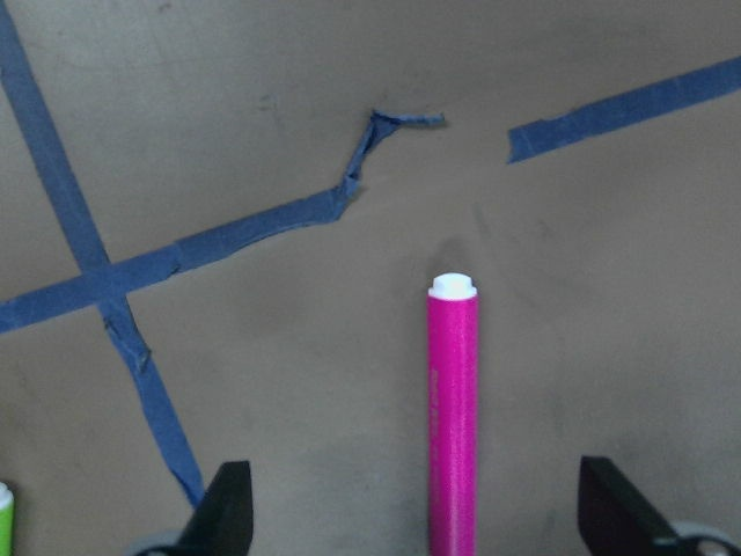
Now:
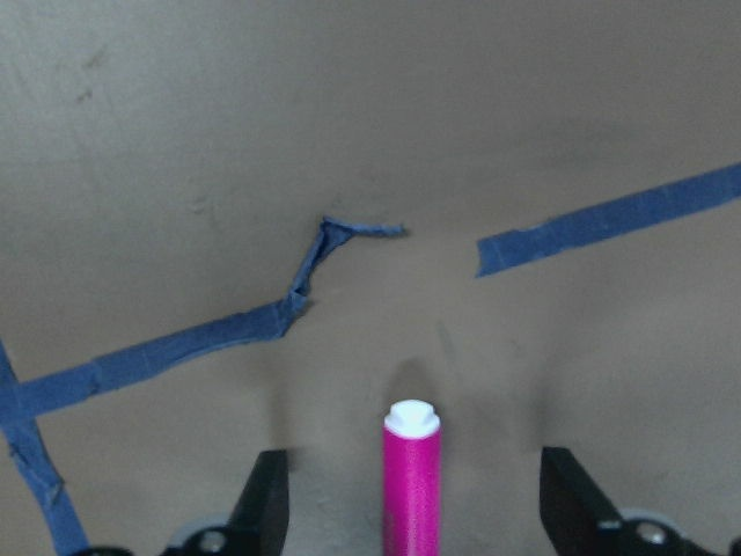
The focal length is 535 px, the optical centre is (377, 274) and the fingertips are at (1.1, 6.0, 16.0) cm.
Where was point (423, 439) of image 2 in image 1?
[464, 301]
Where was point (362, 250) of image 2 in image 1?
[407, 140]
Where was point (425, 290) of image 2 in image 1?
[462, 175]
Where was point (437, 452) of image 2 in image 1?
[474, 317]
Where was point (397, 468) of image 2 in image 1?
[441, 328]
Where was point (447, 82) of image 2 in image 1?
out of view
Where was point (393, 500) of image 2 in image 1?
[436, 358]
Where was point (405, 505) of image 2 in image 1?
[448, 359]
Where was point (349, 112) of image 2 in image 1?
[394, 16]
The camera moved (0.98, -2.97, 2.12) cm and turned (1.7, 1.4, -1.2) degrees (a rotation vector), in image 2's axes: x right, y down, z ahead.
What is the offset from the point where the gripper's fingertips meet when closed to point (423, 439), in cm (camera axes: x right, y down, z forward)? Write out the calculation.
Match in image 1: (464, 301)
Lens distortion: small
Without the rotation = (464, 301) rotated by (-1.7, -1.4, 1.2) degrees = (450, 318)
Parallax in y = 318 - 439 = -121 px
Pixels from centre = 318 - 274 = 44 px
Depth = (focal length × move down - pixels from centre × move ahead) / parallax = (535 × (-2.97) - 44 × 2.12) / (-121) = (-1588.95 - 93.28) / (-121) = -1682.23 / (-121) = 13.9 cm
Right of the camera = (x - centre x) × depth / focal length = (423 - 377) × 13.9 / 535 = 1.2 cm
Down from the camera = (y - centre y) × depth / focal length = (439 - 274) × 13.9 / 535 = 4.3 cm
From the fingertips = (right, down, depth) - fingertips = (1.2, 4.3, 13.9) - (1.1, 6.0, 16.0) = (0.1, -1.7, -2.1) cm
Would the fingertips close on that exact spot? no
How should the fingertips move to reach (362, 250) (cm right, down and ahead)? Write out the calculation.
Match in image 1: (407, 140)
Lens distortion: small
Without the rotation = (407, 140) rotated by (-1.7, -1.4, 1.2) degrees = (396, 157)
Parallax in y = 157 - 250 = -93 px
Pixels from centre = 157 - 274 = -117 px
Depth = (focal length × move down - pixels from centre × move ahead) / parallax = (535 × (-2.97) - (-117) × 2.12) / (-93) = (-1588.95 - (-248.04)) / (-93) = -1340.91 / (-93) = 14.4 cm
Right of the camera = (x - centre x) × depth / focal length = (362 - 377) × 14.4 / 535 = -0.4 cm
Down from the camera = (y - centre y) × depth / focal length = (250 - 274) × 14.4 / 535 = -0.6 cm
From the fingertips = (right, down, depth) - fingertips = (-0.4, -0.6, 14.4) - (1.1, 6.0, 16.0) = (-1.5, -6.6, -1.6) cm
Would the fingertips close on that exact spot? no
